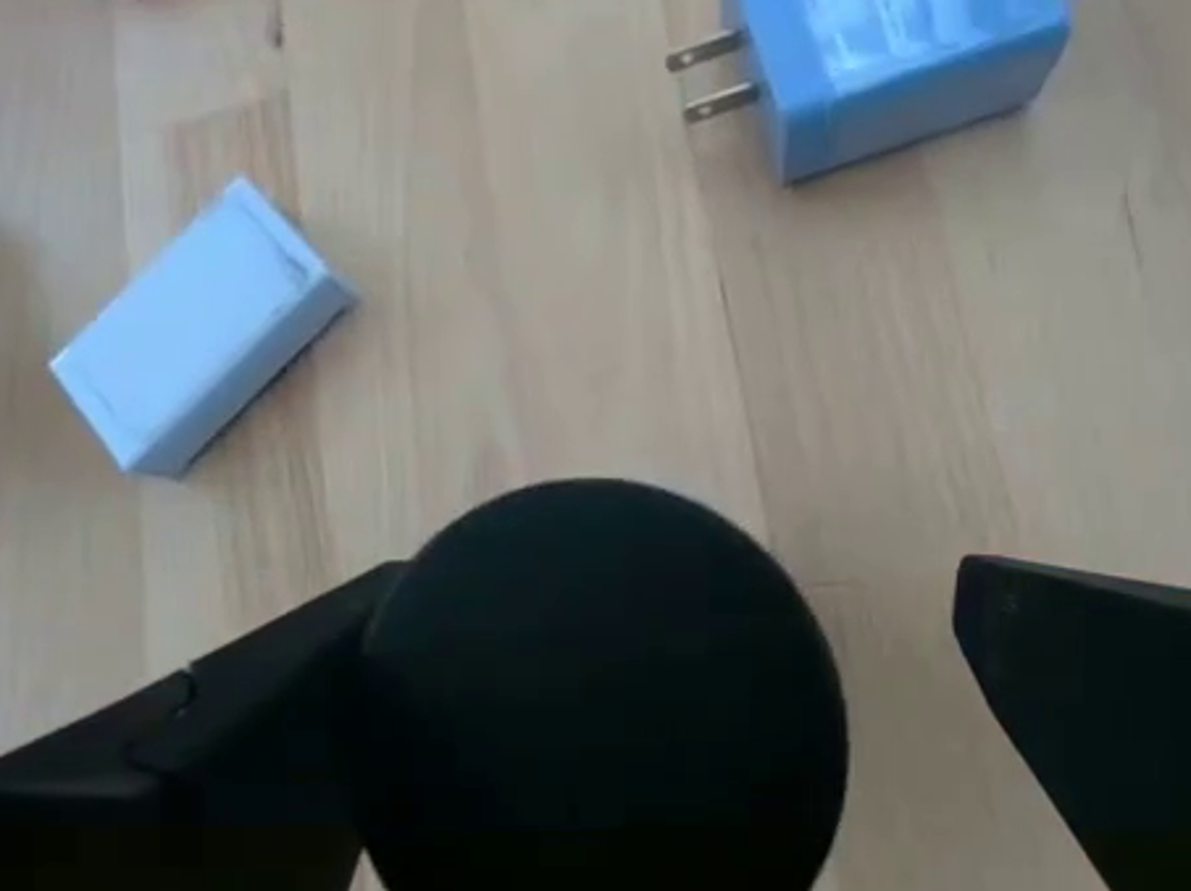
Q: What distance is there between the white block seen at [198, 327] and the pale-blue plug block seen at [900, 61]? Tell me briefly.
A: roughly 15.1 centimeters
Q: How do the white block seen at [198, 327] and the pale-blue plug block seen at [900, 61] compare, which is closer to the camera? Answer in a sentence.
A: I'd say the pale-blue plug block.
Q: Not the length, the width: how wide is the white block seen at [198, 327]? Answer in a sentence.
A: I'd say 3.7 centimeters.
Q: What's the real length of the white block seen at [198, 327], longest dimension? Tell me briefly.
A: Estimated 6.2 centimeters.
